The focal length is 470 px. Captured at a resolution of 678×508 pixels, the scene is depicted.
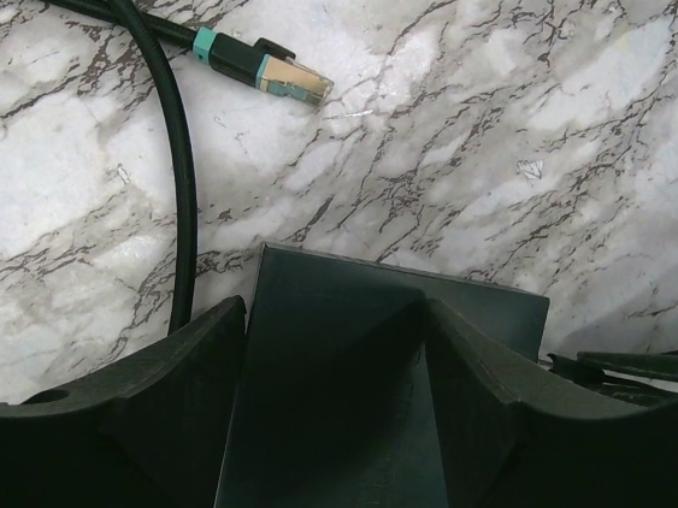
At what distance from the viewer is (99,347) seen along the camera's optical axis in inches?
6.20

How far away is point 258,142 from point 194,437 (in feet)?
0.318

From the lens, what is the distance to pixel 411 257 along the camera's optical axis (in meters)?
0.176

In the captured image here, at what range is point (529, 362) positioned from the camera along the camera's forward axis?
9.3 centimetres

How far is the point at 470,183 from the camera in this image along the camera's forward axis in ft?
0.582

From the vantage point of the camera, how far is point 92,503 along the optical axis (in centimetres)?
6.7

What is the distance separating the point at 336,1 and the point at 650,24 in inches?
5.15

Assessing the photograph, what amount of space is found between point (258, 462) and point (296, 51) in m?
0.134

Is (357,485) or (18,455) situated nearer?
(18,455)

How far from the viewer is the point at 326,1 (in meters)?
0.160

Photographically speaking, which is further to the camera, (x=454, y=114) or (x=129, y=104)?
(x=454, y=114)

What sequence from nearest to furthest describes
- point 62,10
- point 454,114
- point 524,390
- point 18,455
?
1. point 18,455
2. point 524,390
3. point 62,10
4. point 454,114

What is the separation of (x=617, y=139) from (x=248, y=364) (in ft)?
0.553

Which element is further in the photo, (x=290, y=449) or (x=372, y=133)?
(x=372, y=133)

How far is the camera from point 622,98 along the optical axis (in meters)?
0.187

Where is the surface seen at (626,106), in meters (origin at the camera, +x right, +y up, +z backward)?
(0.118, 0.060, -0.187)

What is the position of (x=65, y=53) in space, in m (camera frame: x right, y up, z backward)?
(-0.085, 0.062, -0.147)

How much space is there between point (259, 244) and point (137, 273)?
41mm

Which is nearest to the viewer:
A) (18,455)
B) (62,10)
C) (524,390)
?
(18,455)

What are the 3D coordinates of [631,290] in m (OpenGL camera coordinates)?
(0.125, -0.016, -0.197)

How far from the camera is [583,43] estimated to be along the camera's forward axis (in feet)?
0.593

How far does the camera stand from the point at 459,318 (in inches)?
4.85

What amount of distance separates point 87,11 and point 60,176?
5.1cm
